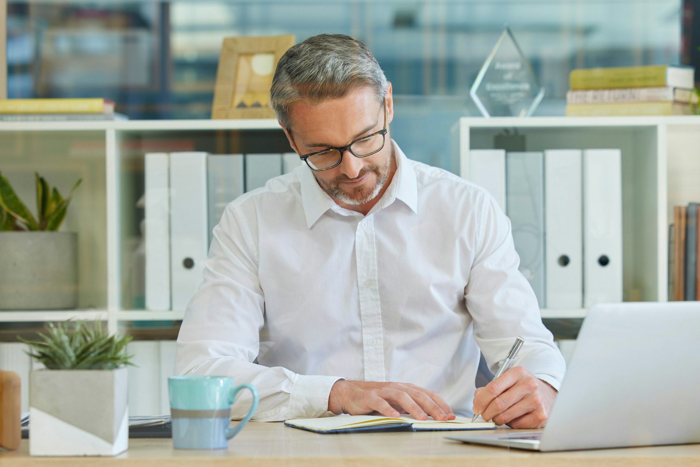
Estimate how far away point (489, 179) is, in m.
3.58
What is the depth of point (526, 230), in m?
3.58
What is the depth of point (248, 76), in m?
3.65
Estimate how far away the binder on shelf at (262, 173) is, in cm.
359.8
